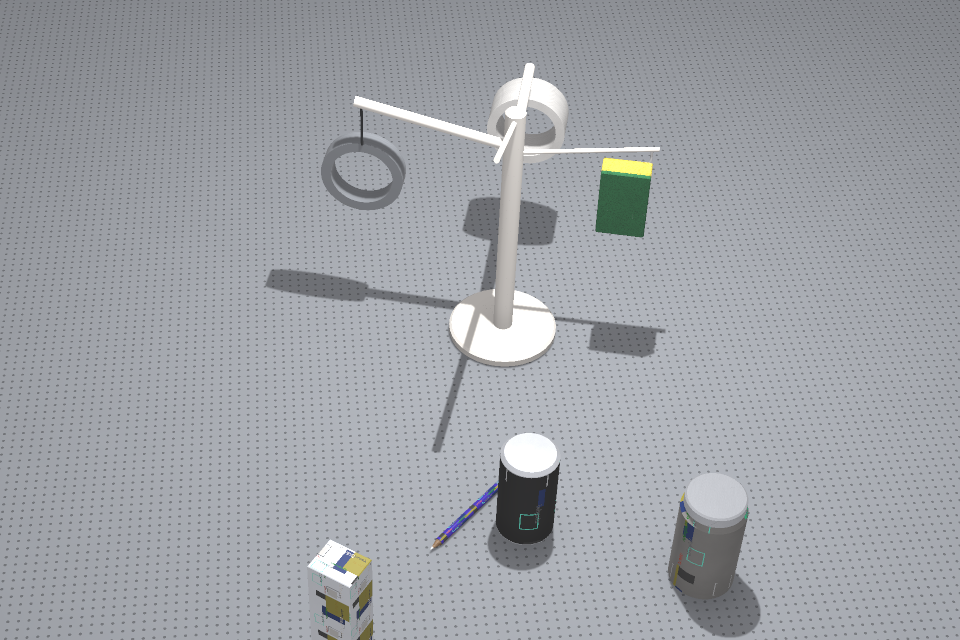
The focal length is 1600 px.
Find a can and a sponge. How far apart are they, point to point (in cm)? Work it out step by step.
Can: pixel (527, 488), depth ≈ 173.5 cm
Sponge: pixel (623, 197), depth ≈ 185.2 cm
Offset across the image ≈ 34.4 cm
Depth offset = 185.2 - 173.5 = 11.7 cm
Distance = √(offset across the image² + depth offset²) = √(34.4² + 11.7²) = 36.3 cm
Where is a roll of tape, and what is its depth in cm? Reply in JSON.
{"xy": [537, 99], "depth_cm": 197.6}
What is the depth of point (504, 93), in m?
2.001
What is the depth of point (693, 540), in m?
1.695
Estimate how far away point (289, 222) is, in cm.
220.9
